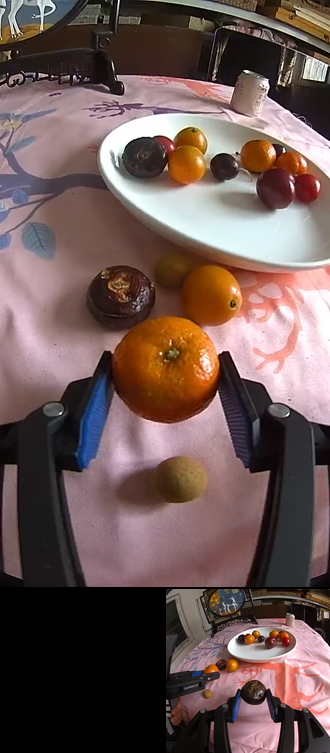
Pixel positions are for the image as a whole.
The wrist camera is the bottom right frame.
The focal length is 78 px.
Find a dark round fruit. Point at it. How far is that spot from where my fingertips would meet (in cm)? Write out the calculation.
Where the fingertips would meet: at (254, 692), depth ~ 12.9 cm
Dark round fruit: at (253, 692), depth ~ 10.6 cm
Ahead = object depth - fingertip depth = 10.6 - 12.9 = -2.3 cm
Right of the fingertips ~ -0.2 cm
Down from the fingertips ~ -0.7 cm
Straight-line distance = sqrt(ahead**2 + right**2 + down**2) = sqrt((-2.3)**2 + (-0.2)**2 + (-0.7)**2) = 2.4 cm
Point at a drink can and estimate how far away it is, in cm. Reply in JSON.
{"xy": [290, 620], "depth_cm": 38.2}
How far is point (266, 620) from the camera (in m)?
0.574
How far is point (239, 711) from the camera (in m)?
0.141
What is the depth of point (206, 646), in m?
0.419
